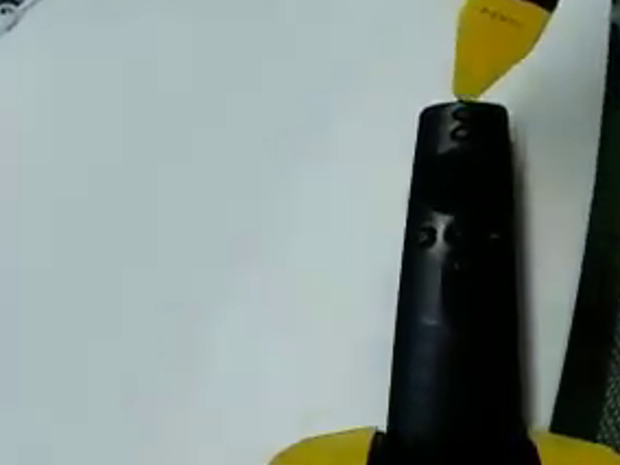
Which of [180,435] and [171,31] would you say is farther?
[171,31]

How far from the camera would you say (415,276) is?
136 mm

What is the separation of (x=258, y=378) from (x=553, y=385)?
0.329ft

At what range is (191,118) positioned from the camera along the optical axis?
266 millimetres

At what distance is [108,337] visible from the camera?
197 millimetres

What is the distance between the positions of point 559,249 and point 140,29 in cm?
40.1

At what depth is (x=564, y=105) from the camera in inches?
7.13

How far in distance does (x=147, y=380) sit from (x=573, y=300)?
0.17 meters

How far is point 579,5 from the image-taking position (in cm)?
22.0

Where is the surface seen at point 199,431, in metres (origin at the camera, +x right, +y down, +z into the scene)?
(-0.045, 0.072, 0.158)

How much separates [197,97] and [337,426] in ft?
0.70

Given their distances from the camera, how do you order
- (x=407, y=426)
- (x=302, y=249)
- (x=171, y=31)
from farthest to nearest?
1. (x=171, y=31)
2. (x=302, y=249)
3. (x=407, y=426)

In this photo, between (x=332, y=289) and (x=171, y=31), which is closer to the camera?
(x=332, y=289)

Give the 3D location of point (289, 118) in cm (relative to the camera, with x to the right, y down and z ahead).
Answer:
(-1.2, -5.8, 23.5)

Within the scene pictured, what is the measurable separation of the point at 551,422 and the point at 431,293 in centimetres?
5.6

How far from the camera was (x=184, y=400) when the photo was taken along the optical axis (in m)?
0.17

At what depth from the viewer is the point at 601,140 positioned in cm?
17.1

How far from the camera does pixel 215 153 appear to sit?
9.41 inches

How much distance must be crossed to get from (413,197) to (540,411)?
83 mm

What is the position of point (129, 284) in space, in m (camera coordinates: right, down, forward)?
(-0.088, 0.025, 0.209)

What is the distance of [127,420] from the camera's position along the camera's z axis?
0.560 ft

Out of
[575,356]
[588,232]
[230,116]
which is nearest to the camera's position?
[575,356]

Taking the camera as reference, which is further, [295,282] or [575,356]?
[295,282]
